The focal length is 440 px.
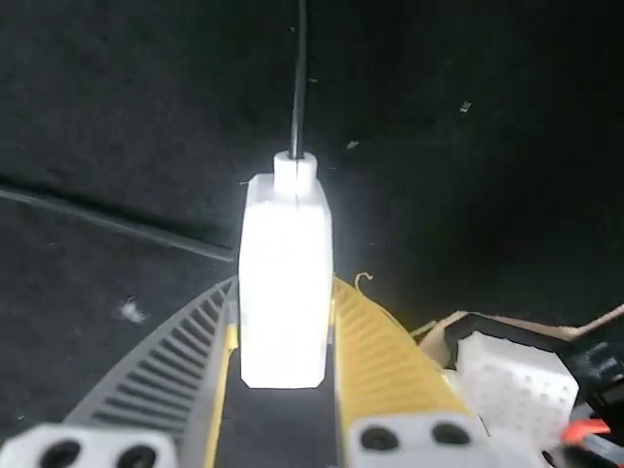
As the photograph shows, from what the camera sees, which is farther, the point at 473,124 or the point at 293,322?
the point at 473,124

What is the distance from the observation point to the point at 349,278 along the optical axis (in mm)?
181

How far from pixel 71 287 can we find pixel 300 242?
113mm

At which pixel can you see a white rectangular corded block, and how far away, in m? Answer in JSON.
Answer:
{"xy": [287, 243], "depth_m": 0.111}

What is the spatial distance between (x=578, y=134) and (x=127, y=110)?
0.509 ft

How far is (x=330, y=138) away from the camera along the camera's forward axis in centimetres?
15.3

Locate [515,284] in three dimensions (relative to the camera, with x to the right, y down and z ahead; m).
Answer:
(0.090, 0.024, 0.186)

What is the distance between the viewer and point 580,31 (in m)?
0.141

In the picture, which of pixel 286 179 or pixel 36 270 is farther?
pixel 36 270

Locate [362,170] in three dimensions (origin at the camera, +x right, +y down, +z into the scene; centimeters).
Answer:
(2.2, -2.1, 15.9)

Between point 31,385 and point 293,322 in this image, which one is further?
point 31,385

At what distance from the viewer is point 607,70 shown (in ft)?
0.482

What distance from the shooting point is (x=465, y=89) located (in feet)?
0.485

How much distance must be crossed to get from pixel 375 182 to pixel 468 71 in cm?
4.7

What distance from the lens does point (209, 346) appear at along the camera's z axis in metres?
0.098

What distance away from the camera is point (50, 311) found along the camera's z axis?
0.592 ft

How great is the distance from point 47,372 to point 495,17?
0.730 ft

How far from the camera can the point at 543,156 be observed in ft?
0.525
